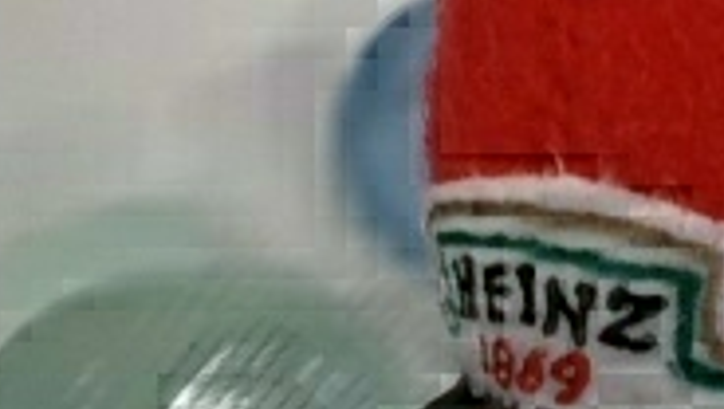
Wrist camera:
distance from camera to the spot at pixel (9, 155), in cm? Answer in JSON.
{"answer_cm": 44.1}
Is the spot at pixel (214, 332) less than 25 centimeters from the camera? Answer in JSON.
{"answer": false}
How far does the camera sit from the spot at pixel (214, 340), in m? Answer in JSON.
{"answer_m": 0.432}
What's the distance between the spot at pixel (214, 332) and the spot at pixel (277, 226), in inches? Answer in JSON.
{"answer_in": 1.7}
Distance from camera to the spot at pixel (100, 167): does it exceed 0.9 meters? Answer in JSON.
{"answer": false}
